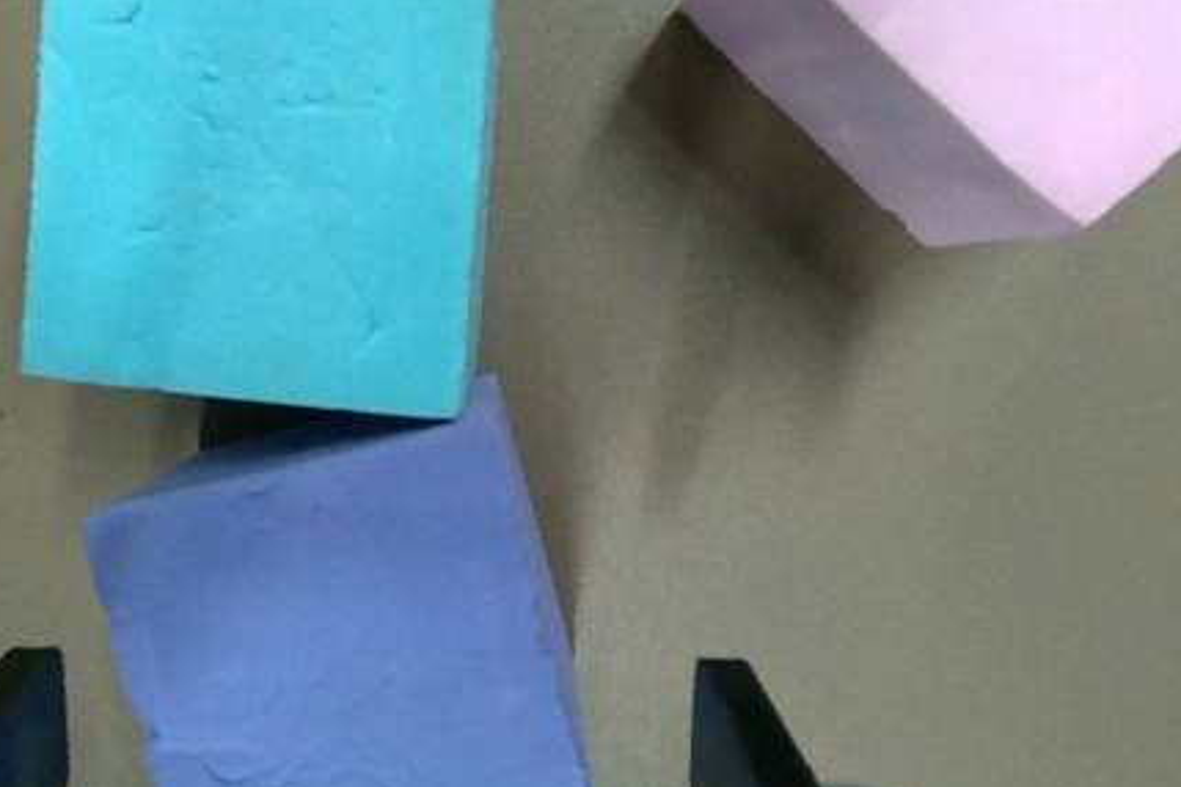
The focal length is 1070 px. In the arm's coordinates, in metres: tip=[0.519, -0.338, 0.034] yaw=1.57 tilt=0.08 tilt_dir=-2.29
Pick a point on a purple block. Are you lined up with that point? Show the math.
Purple block: at (339, 634)
Where the gripper would land: (382, 712)
Offset right in the image ≈ -0.003 m
Offset up in the image ≈ 0.018 m
Image right, in the arm's axes = (cos(yaw), sin(yaw)) = (cos(1.57), sin(1.57)) = (0.001, 1.000)
Image up, in the arm's axes = (-sin(yaw), cos(yaw)) = (-1.000, 0.001)
Move = offset right × image right + offset up × image up = -0.003 × (0.001, 1.000) + 0.018 × (-1.000, 0.001) = (-0.018, -0.003) m
Target = tip + move = (0.519, -0.338) + (-0.018, -0.003) = (0.501, -0.341) m
Distance to move = √((-0.018)² + (-0.003)²) = 0.018 m
Lined up (within 0.02 m)? 0.018 < 0.02, so yes
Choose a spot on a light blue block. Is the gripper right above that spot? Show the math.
Light blue block: at (260, 188)
Where the gripper would land: (382, 712)
Offset right in the image ≈ -0.013 m
Offset up in the image ≈ 0.079 m
Image right, in the arm's axes = (cos(yaw), sin(yaw)) = (cos(1.57), sin(1.57)) = (0.001, 1.000)
Image up, in the arm's axes = (-sin(yaw), cos(yaw)) = (-1.000, 0.001)
Move = offset right × image right + offset up × image up = -0.013 × (0.001, 1.000) + 0.079 × (-1.000, 0.001) = (-0.079, -0.013) m
Target = tip + move = (0.519, -0.338) + (-0.079, -0.013) = (0.440, -0.351) m
Distance to move = √((-0.079)² + (-0.013)²) = 0.080 m
Lined up (within 0.02 m)? 0.080 ≥ 0.02, so no
